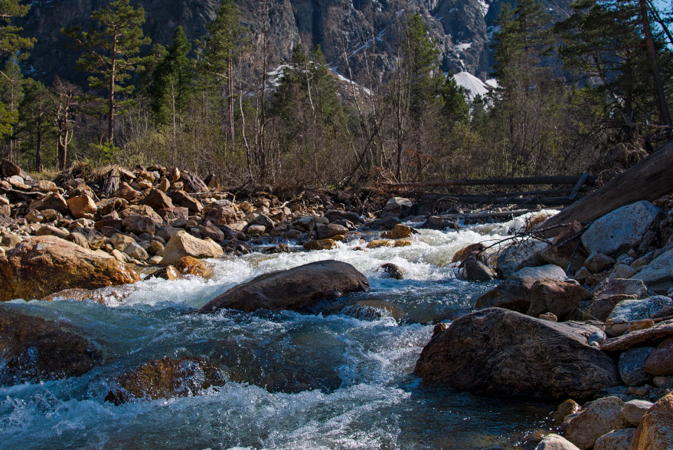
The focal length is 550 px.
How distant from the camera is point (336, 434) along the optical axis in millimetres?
3332

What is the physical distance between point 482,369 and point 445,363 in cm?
31

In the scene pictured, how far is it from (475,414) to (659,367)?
1070mm

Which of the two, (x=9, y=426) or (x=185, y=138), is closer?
(x=9, y=426)

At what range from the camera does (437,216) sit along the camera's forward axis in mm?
12355

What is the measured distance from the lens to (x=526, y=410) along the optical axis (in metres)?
3.53

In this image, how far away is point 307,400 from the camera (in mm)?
3881

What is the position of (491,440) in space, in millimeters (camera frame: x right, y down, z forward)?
(847, 1175, 3174)

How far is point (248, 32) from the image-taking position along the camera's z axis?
34092 mm

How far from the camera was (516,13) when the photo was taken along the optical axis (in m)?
36.5

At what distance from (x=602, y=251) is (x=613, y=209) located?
98cm

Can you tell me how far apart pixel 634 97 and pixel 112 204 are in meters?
20.9

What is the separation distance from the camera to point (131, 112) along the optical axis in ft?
89.3

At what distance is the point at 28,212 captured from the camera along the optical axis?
1054 cm

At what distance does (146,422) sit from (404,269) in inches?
200

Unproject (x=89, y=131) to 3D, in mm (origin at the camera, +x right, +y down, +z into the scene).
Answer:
(-18002, -6818, 38477)

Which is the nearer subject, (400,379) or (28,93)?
(400,379)

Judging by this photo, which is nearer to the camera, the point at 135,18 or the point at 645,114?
the point at 645,114

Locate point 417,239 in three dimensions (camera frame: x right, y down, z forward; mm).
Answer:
(1522, 249, 10602)

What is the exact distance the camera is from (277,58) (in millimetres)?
22418

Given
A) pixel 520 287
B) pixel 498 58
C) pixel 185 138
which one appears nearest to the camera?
pixel 520 287

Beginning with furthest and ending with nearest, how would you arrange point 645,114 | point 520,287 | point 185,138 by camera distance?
point 645,114
point 185,138
point 520,287

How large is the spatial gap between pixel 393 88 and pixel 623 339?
597 inches
